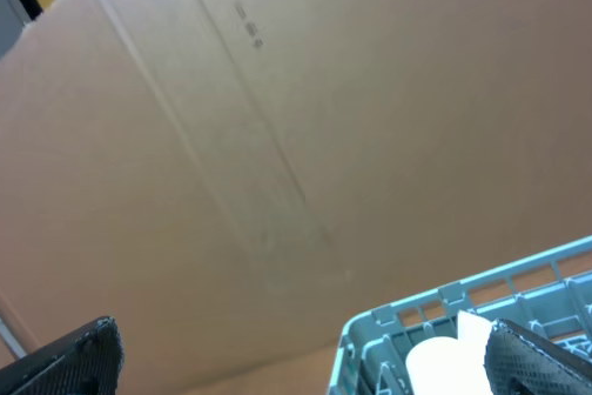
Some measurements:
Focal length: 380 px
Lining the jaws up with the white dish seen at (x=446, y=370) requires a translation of 12 centimeters right and 20 centimeters down.
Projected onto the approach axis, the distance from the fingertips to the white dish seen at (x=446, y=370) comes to 16 centimeters.
